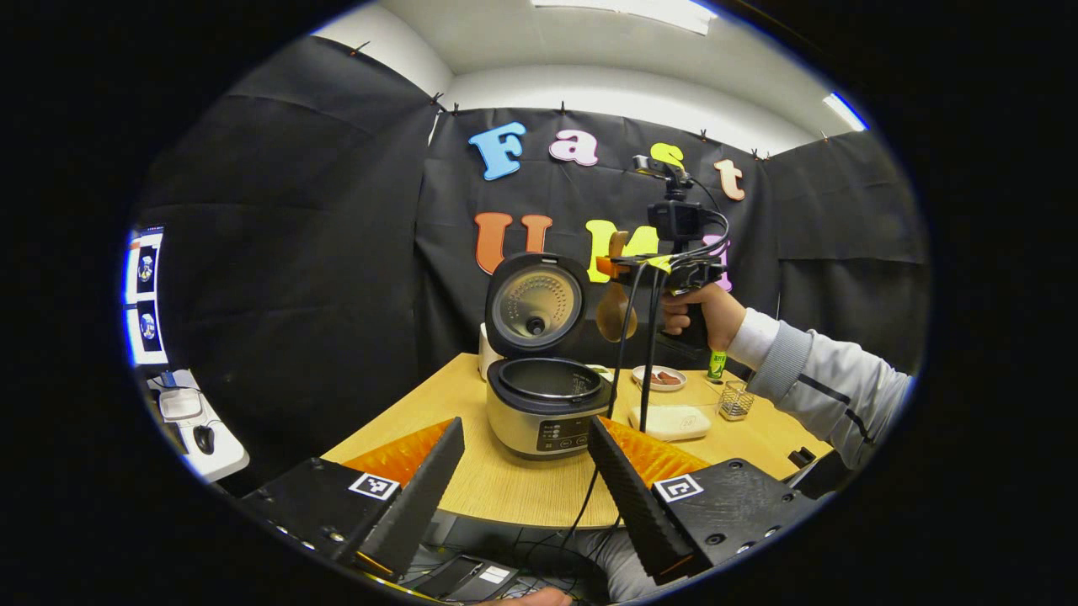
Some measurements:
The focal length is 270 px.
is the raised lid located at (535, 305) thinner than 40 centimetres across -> yes
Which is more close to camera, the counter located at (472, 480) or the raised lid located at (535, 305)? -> the counter
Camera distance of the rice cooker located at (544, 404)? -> 38.9 centimetres
